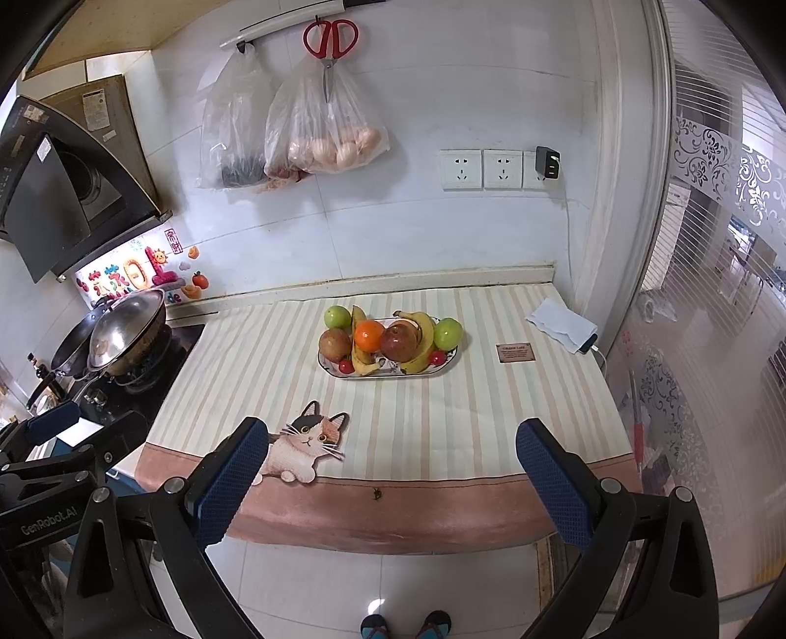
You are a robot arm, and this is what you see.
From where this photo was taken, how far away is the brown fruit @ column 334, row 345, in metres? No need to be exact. about 0.57m
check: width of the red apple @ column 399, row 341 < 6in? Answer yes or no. yes
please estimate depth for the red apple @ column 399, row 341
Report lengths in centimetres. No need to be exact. about 51cm
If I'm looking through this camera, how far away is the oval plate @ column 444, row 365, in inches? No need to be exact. about 21in
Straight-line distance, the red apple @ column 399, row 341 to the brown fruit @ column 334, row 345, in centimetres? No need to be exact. about 13cm
